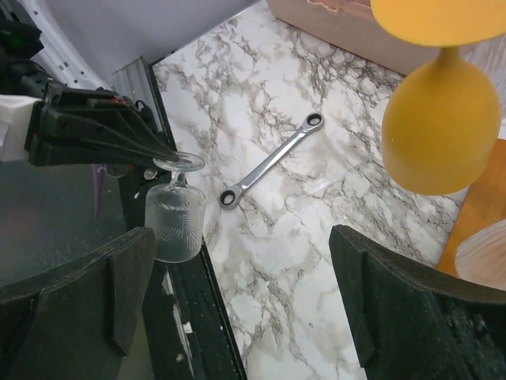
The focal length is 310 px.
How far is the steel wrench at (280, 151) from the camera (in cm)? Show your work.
Actual span ≈ 23.4 cm
Endpoints: (221, 206), (321, 114)
Span in pixels = sqrt((321 - 221)^2 + (206 - 114)^2) = 136 px
Distance = focal length * actual span / span in pixels = 310 * 23.4 / 136 = 53.3 cm
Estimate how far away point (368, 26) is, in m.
0.470
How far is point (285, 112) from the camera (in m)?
0.573
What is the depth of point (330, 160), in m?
0.500
